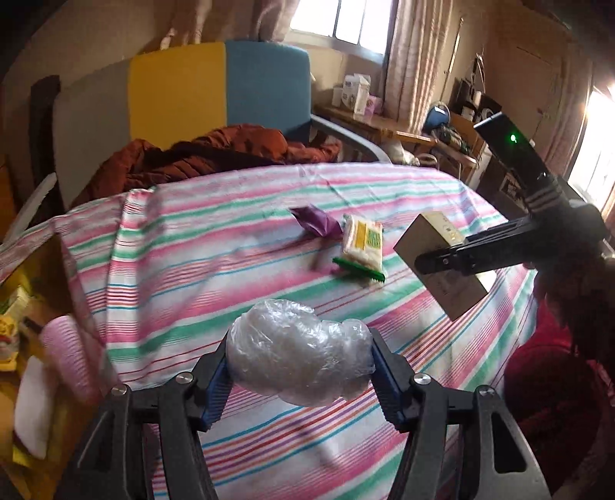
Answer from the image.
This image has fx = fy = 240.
I want to know how far the surface at (x=181, y=357) is from the surface at (x=386, y=76). No need to be exact. Answer: Approximately 172 centimetres.
Depth estimate for the surface at (x=238, y=168), please. No need to be exact. Answer: Approximately 47 centimetres.
Looking at this photo, what's the depth of the surface at (x=323, y=348)? No need to be exact. Answer: Approximately 9 centimetres.
How far from the camera would you say the surface at (x=205, y=277) is? No need to be exact. Answer: Approximately 23 centimetres.
How far off is the surface at (x=329, y=187) from whoever took this picture? No need to be exact. Answer: Approximately 40 centimetres.
I want to know how far the surface at (x=329, y=187) is from the surface at (x=286, y=277). No need to be exact. Answer: Approximately 23 centimetres.
